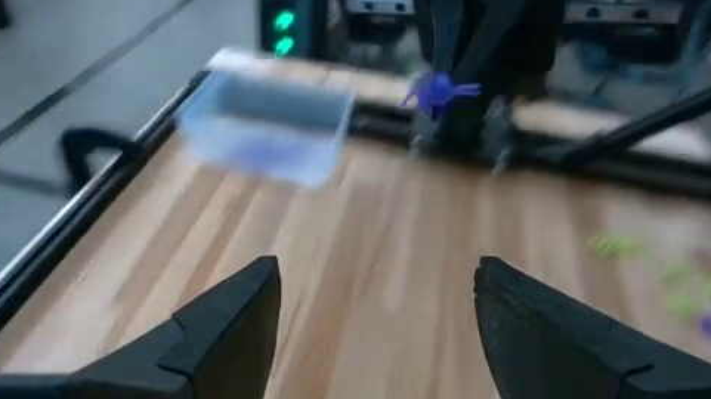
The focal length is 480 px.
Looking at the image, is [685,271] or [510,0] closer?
[510,0]

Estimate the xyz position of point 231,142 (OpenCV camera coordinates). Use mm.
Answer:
(-143, -65, 546)

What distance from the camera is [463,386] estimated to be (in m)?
0.391

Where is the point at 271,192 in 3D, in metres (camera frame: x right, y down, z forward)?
(-0.096, -0.008, 0.543)

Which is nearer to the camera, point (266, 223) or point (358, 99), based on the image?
point (266, 223)

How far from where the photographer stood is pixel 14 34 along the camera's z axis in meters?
2.635

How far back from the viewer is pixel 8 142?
191.7 centimetres

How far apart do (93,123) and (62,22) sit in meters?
1.203

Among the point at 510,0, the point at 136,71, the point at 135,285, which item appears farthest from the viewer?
the point at 136,71

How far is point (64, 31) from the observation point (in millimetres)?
2725

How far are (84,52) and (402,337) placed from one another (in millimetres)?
2780

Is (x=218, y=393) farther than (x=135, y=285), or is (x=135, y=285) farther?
(x=135, y=285)

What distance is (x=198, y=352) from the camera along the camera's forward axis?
6.2cm

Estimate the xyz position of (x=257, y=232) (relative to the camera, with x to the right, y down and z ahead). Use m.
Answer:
(-0.102, 0.035, 0.495)

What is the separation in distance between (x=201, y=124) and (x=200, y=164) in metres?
0.054

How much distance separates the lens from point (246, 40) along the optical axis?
2.848 meters

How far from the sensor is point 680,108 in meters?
0.539

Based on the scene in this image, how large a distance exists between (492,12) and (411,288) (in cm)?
28.7

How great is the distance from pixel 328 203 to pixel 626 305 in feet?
1.039

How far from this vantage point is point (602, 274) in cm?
49.9

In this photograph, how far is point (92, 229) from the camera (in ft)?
1.552

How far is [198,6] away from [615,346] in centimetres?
354.4

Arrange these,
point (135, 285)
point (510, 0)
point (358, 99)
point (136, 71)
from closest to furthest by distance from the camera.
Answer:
point (510, 0) → point (135, 285) → point (358, 99) → point (136, 71)
